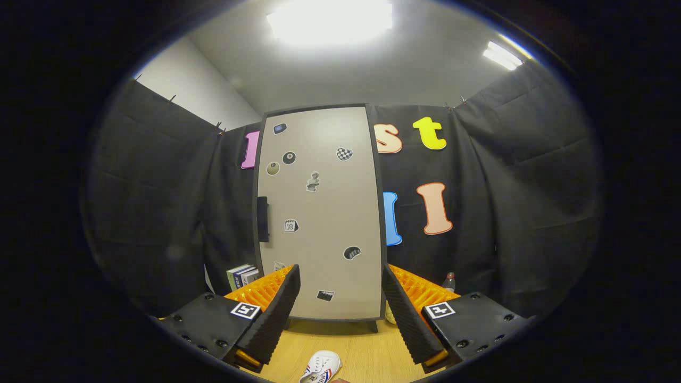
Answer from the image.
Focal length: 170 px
Q: Report the depth value at the dark handle near (262, 219).
A: The camera is 465 millimeters from the dark handle near (262, 219).
Q: If I'm looking through this camera, how far away is the tall shoe cabinet near (319, 213)?
A: I'd estimate 468 millimeters.
Q: How far away does the small bottle near (449, 281) sit from the point where this was shot?
A: About 531 millimeters from the camera.
